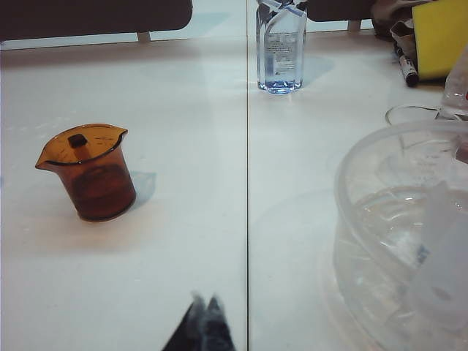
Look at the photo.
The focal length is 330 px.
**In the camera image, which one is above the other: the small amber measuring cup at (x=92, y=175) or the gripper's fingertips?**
the small amber measuring cup at (x=92, y=175)

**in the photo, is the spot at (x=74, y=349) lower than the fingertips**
yes

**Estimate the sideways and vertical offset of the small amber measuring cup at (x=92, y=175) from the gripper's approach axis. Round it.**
left 4 inches, down 2 inches

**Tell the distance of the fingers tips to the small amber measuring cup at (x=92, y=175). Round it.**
8 inches

